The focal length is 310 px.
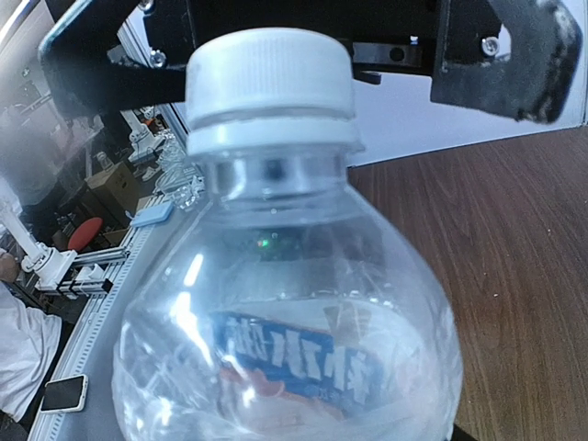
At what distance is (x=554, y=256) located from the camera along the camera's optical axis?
341 mm

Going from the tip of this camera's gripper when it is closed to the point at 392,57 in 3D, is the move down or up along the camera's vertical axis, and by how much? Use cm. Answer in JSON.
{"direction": "up", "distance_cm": 11.5}

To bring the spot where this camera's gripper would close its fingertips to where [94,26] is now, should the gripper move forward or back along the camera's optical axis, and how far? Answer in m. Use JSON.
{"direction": "back", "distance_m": 0.051}

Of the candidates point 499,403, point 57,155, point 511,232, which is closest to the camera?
point 499,403

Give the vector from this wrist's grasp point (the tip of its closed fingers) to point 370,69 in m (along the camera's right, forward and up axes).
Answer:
(0.026, 0.015, 0.111)

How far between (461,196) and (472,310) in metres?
0.226

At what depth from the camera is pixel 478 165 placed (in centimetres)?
53.5

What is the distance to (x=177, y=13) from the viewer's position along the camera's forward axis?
0.261 feet

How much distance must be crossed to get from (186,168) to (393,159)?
616mm

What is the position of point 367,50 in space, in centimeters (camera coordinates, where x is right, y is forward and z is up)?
(2.5, 10.2, 6.2)

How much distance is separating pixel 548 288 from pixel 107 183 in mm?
2912

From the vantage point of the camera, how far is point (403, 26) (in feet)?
0.311

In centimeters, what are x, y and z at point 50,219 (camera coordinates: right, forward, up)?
(-215.8, 211.3, -0.6)

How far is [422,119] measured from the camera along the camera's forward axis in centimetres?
61.0

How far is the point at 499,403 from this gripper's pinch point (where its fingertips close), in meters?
0.310

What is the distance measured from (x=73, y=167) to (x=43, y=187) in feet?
1.514

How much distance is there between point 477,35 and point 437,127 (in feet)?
2.012

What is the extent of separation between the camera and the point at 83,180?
258.8 centimetres

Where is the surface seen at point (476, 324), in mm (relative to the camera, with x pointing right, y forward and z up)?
(223, 331, -133)

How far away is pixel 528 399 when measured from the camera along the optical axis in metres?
0.237

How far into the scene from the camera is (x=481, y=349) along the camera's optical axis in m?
0.306

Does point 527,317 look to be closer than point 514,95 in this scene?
No

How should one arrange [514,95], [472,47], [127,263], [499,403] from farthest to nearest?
[127,263] → [499,403] → [472,47] → [514,95]

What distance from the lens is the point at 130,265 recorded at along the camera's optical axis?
2.320ft

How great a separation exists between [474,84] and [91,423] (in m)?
0.662

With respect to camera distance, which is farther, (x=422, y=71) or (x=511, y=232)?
(x=511, y=232)
